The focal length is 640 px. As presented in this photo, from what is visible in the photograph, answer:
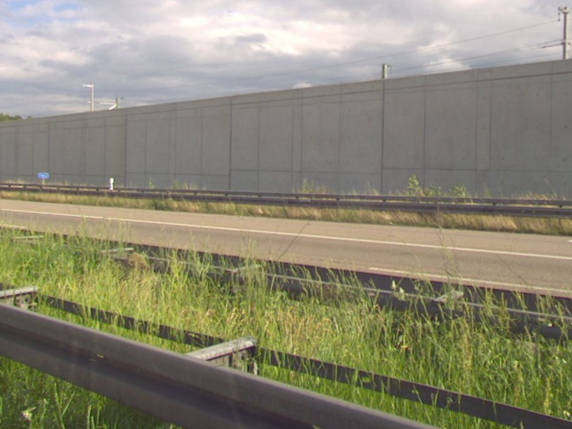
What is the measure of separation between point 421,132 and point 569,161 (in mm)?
6325

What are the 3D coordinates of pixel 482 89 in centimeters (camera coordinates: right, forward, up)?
(793, 2529, 489)

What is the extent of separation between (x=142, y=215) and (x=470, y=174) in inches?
531

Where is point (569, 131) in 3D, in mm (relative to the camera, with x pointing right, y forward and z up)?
(10479, 23163, 2986)

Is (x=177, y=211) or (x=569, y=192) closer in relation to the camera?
(x=569, y=192)

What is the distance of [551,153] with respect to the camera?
23.6 m

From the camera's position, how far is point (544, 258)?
40.1 feet

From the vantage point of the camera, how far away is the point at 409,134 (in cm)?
2762

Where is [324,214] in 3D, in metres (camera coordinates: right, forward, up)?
(1.40, 23.31, 0.01)

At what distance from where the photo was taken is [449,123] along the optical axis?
26283 millimetres

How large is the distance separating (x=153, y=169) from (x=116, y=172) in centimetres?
391

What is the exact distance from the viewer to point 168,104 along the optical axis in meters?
38.6

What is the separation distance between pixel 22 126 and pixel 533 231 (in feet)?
145

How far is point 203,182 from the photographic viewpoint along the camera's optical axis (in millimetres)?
36736

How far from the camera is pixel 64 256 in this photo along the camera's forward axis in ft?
20.8

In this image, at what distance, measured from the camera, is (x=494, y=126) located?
25.0 m

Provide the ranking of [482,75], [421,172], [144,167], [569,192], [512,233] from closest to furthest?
[512,233] < [569,192] < [482,75] < [421,172] < [144,167]

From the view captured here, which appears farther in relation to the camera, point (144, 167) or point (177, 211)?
point (144, 167)

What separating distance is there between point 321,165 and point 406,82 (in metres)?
5.96

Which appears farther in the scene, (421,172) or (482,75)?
(421,172)

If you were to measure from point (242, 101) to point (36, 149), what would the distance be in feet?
74.8

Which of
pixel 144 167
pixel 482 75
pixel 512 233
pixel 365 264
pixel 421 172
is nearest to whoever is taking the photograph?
pixel 365 264

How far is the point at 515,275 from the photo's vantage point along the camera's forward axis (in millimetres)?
9880
